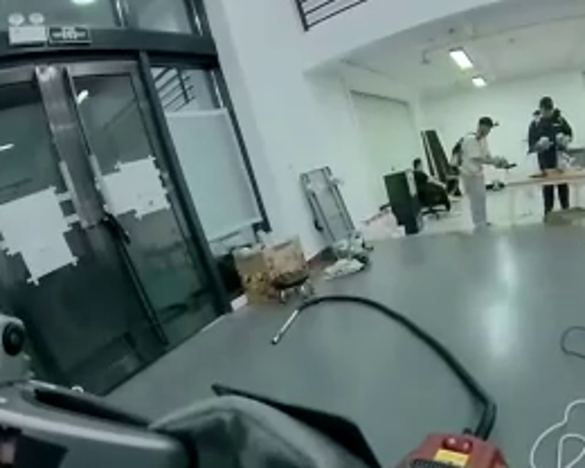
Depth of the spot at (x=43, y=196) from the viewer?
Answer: 215.0 cm
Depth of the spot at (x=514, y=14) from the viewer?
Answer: 331.3 cm
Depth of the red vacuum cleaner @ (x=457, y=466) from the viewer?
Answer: 43.6 cm
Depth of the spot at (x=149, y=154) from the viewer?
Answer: 285.3 cm
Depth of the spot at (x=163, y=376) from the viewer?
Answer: 222.5 cm
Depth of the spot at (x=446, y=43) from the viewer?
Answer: 422.8 cm
